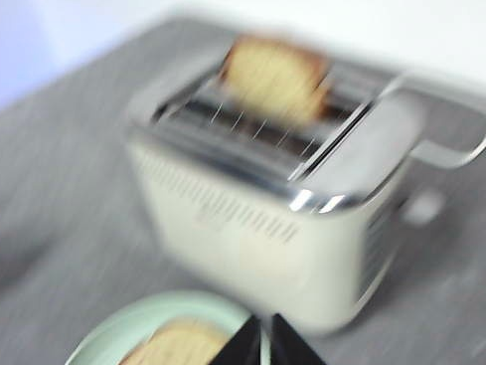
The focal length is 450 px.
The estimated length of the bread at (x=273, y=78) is 9.7 centimetres.
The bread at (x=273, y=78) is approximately 6.1 centimetres in width.
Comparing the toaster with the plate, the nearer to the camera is the toaster.
